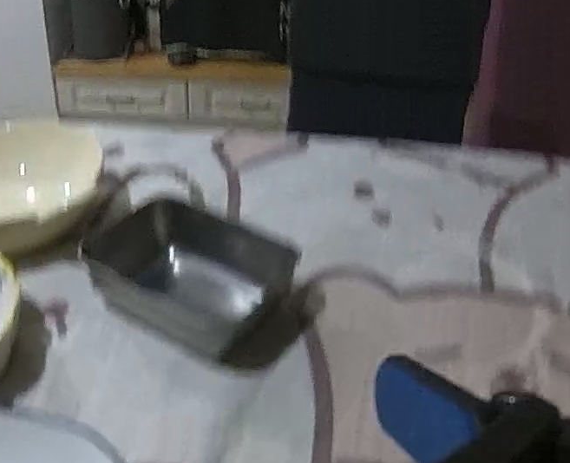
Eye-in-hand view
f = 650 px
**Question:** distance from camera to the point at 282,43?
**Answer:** Around 220.3 centimetres.

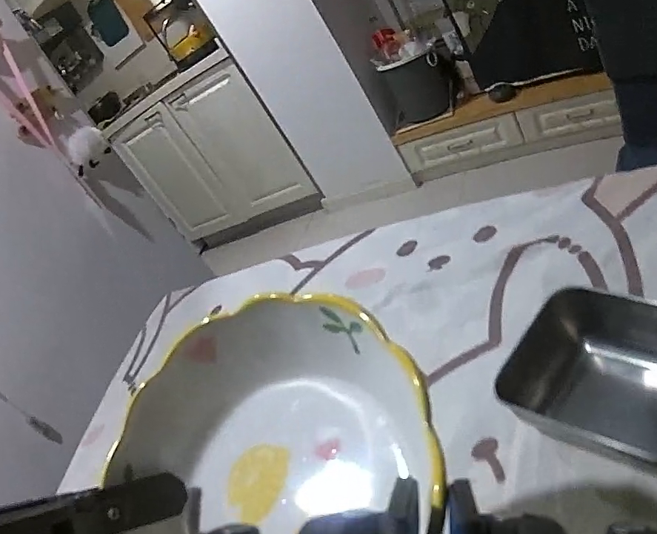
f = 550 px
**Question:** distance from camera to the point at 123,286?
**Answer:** Around 116.5 centimetres.

